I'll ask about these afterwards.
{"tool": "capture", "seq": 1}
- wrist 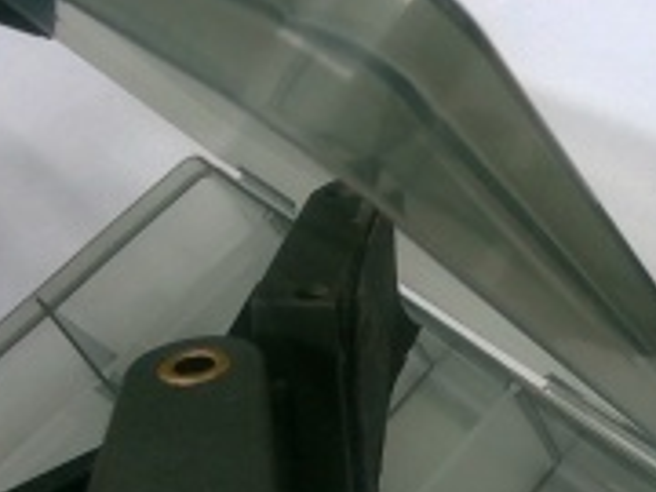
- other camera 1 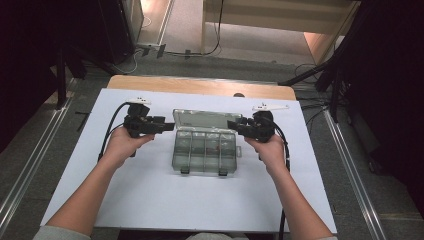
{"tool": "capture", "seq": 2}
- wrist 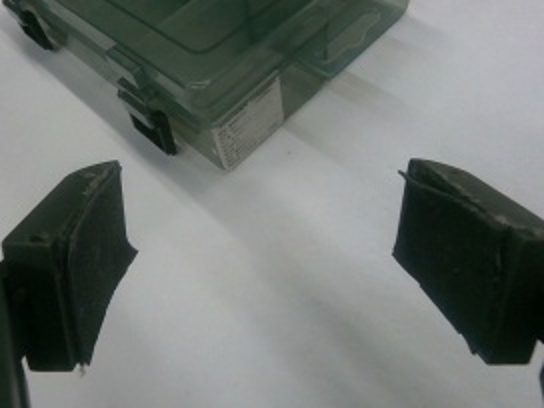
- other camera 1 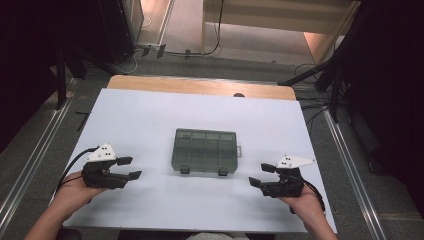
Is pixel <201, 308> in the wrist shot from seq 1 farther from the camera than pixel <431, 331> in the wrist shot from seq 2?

yes

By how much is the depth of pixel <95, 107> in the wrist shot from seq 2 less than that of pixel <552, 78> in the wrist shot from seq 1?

2.8 inches

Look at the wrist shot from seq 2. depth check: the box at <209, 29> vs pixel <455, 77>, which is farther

pixel <455, 77>

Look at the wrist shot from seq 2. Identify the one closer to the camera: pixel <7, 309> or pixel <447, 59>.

pixel <7, 309>

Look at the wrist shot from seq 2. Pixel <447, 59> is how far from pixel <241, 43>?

approximately 4.0 inches

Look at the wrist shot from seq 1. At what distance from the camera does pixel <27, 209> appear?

approximately 14.6 inches

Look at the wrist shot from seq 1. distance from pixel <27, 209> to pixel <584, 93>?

approximately 9.5 inches

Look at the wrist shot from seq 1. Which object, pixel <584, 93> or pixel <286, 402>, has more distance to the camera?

pixel <584, 93>

